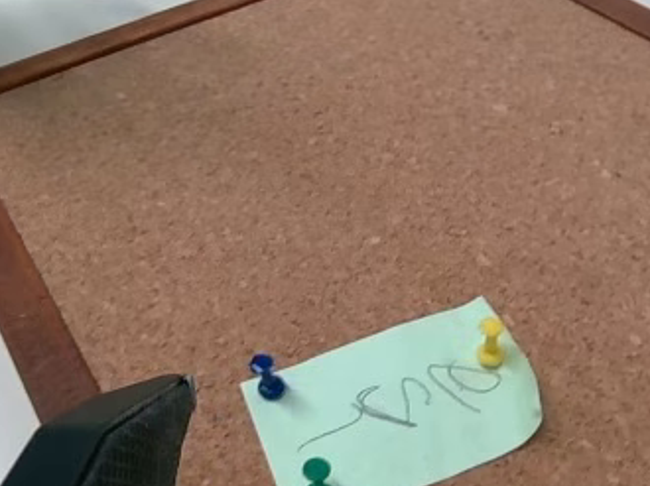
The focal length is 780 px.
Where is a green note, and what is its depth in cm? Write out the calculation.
Position in the image: (398, 410)
Edges: (269, 460), (529, 363)
Size in the image = √((529 - 269)² + (460 - 363)²) = 278 px
Real size ≈ 7.5 cm
Distance from the camera = focal length × real size / size in the image = 780 × 7.5 / 278 = 21.0 cm
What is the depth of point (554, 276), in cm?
23.5
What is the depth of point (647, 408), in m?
0.201
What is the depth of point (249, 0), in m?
0.369
